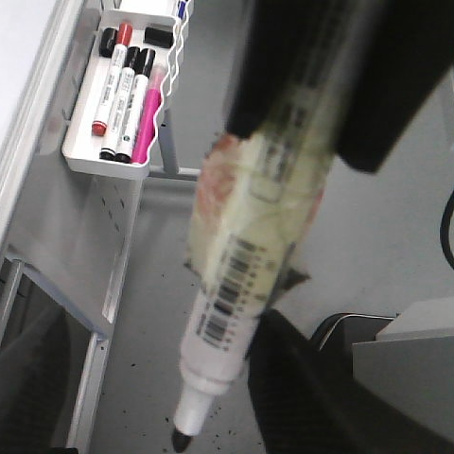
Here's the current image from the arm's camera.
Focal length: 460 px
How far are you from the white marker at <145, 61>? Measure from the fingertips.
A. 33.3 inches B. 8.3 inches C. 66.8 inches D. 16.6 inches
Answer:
D. 16.6 inches
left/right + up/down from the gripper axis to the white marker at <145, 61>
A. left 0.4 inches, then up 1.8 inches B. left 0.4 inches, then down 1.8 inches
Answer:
A. left 0.4 inches, then up 1.8 inches
